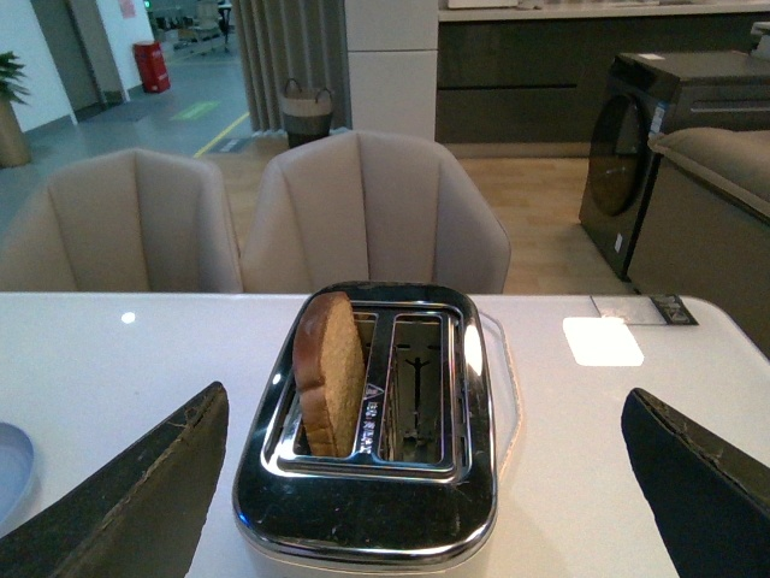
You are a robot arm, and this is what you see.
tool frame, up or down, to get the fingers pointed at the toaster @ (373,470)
down
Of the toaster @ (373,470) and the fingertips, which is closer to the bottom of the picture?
the toaster @ (373,470)
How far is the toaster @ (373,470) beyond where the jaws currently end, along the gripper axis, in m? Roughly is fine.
0.11m
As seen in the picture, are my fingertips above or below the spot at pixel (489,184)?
below
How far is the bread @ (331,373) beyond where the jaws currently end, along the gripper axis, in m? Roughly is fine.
0.16m
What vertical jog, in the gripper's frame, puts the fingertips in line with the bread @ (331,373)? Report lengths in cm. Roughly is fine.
down by 12cm
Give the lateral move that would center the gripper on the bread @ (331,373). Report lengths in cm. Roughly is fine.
left by 4cm
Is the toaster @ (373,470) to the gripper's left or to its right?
left
